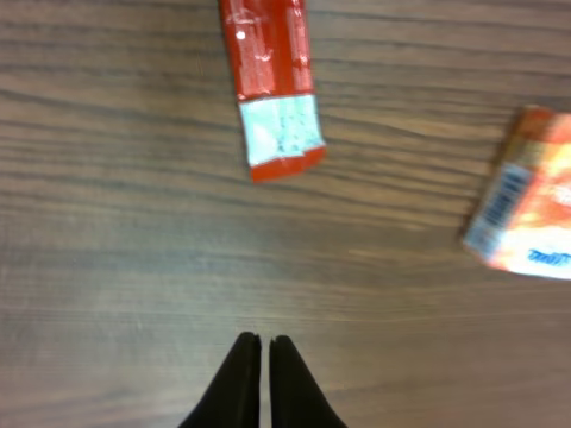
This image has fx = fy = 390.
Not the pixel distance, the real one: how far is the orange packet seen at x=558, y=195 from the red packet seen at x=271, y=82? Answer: roughly 13.4cm
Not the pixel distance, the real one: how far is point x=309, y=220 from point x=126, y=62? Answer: roughly 10.2cm
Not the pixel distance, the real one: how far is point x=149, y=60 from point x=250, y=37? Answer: roughly 3.9cm
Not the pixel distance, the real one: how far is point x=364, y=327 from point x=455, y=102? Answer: roughly 12.8cm
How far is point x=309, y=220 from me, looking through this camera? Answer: roughly 18.5cm
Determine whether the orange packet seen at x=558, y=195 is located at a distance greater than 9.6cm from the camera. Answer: yes
